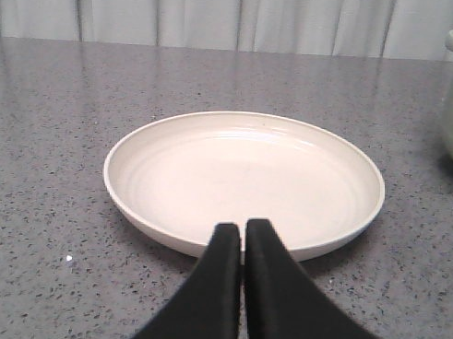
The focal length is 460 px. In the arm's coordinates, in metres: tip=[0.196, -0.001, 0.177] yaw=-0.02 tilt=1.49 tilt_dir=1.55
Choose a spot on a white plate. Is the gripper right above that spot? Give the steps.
White plate: pixel (240, 180)
Going straight down, the gripper lands: below the picture
Gap right in the picture ≈ 0.010 m
Gap up in the picture ≈ 0.204 m
Picture right, in the arm's axes = (cos(yaw), sin(yaw)) = (cos(-0.02), sin(-0.02)) = (1.000, -0.020)
Picture up, in the arm's axes = (-sin(yaw), cos(yaw)) = (0.020, 1.000)
Move = gap right · picture right + gap up · picture up = 0.010 · (1.000, -0.020) + 0.204 · (0.020, 1.000) = (0.014, 0.204) m
Goal = tip + move = (0.196, -0.001) + (0.014, 0.204) = (0.210, 0.203) m
Distance to move = √(0.014² + 0.204²) = 0.204 m
Lined up (within 0.02 m)? 0.204 ≥ 0.02, so no
